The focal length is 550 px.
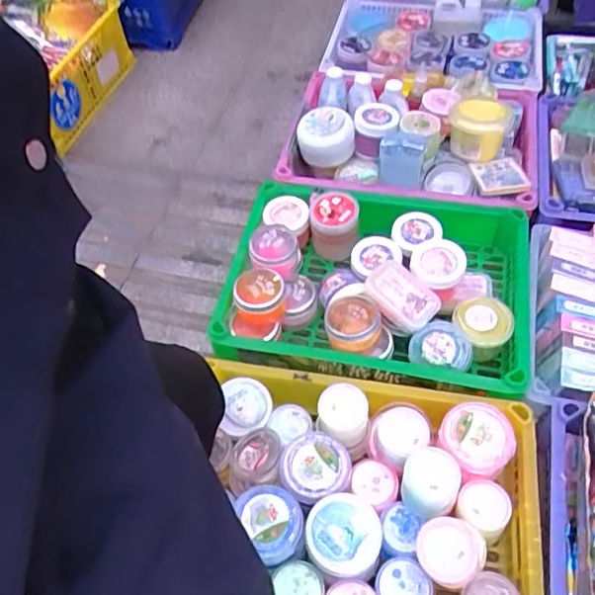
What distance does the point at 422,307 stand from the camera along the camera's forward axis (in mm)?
700

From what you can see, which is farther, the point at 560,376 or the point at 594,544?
the point at 560,376

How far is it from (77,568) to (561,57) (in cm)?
121.6

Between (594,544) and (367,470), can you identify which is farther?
(367,470)

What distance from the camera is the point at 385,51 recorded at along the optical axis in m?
1.025

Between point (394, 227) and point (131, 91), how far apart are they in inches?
25.64

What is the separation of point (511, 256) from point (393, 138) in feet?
0.803

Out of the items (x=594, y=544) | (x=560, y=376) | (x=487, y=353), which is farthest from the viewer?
(x=487, y=353)

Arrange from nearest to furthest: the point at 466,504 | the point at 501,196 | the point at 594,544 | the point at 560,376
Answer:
the point at 594,544
the point at 466,504
the point at 560,376
the point at 501,196

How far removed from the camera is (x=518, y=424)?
23.48 inches

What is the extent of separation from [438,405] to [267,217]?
0.364m

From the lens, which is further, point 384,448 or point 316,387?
point 316,387

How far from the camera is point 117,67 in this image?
1.128 metres

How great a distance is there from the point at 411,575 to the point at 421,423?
5.62 inches

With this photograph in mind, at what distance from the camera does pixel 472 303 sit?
716mm

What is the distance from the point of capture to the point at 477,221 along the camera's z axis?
31.76 inches

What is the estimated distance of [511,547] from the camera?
56.7cm

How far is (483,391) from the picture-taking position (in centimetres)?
63.2

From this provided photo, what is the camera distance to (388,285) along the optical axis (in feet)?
2.292

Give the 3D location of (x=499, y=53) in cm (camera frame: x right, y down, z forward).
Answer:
(38.0, -45.8, 103.8)

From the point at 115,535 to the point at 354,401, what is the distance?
35.7 centimetres

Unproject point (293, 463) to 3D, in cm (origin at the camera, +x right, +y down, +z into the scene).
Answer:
(-0.5, 17.2, 57.5)

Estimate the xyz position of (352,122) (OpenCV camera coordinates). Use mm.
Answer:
(84, -269, 846)
